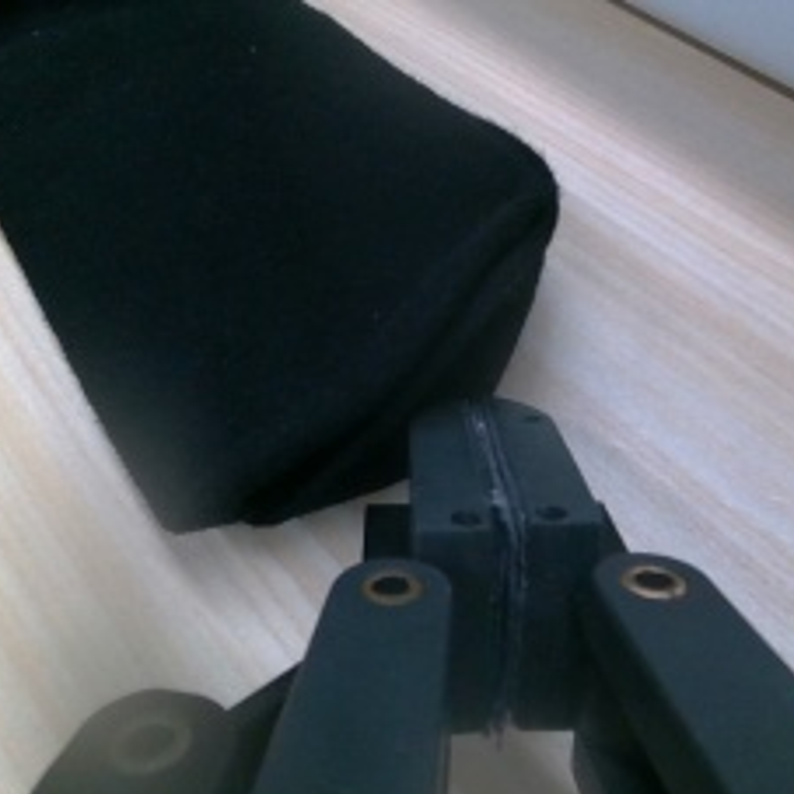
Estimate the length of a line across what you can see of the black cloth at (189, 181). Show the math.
True size ≈ 7.9 cm
Edge pixels: (34, 288), (375, 56)
Size in pixels = sqrt((375 - 34)^2 + (288 - 56)^2) = 412 px
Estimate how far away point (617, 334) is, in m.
0.127
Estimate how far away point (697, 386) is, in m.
0.121
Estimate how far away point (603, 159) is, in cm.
14.6
